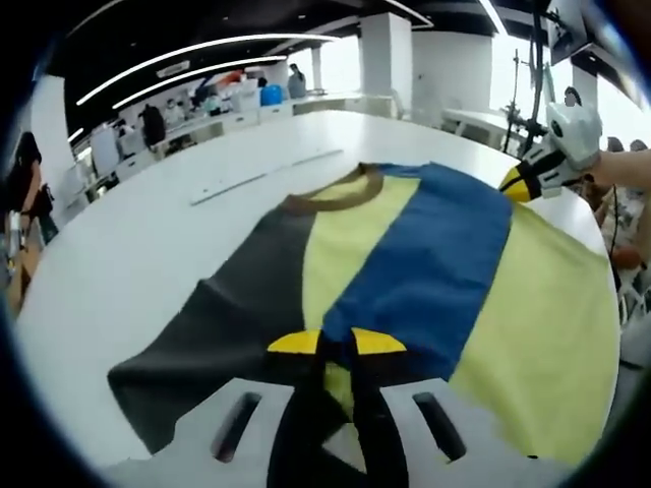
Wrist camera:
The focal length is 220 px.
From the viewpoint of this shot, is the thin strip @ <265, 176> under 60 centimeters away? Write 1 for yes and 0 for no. 1
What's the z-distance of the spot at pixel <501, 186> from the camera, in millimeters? Maybe 233 millimeters.
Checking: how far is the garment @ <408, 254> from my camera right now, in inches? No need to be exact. Roughly 7 inches from the viewpoint.
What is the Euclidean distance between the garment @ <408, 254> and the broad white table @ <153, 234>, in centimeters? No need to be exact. I'd say 32 centimeters.
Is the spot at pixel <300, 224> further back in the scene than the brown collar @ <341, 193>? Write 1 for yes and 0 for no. 0
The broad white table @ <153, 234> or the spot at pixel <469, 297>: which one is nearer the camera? Going with the spot at pixel <469, 297>.
